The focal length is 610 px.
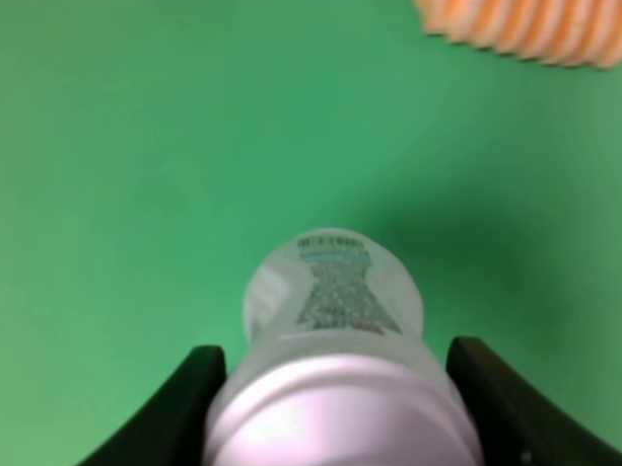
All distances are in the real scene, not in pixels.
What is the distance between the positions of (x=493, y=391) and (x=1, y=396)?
0.967 ft

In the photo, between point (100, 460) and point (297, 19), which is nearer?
point (100, 460)

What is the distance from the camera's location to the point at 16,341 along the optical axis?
0.32m

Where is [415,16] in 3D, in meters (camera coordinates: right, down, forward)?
(0.061, -0.126, 0.363)

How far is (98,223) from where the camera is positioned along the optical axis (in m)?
0.33

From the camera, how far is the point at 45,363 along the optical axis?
1.059 ft

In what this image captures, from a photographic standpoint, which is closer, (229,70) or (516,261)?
(229,70)

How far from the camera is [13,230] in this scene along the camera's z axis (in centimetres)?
31.8

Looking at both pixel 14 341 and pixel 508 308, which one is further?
pixel 508 308

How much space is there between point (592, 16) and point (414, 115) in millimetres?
106

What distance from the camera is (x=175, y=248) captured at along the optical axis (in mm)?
336

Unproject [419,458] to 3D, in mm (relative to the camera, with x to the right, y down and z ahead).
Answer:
(14, 30, 82)

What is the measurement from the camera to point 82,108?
324 millimetres

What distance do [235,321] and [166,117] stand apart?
118 mm

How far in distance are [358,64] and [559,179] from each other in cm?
14.5

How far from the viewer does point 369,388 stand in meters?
0.08

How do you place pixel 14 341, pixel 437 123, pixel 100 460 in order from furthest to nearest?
pixel 437 123 → pixel 14 341 → pixel 100 460

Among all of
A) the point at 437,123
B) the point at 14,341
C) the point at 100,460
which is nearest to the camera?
the point at 100,460

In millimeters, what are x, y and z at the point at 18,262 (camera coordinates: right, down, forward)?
(-150, 15, 319)

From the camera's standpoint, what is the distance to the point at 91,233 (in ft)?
1.07

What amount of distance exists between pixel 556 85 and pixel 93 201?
28.1 cm

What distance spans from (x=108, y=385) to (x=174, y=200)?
10.5cm

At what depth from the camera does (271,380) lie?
8.6cm
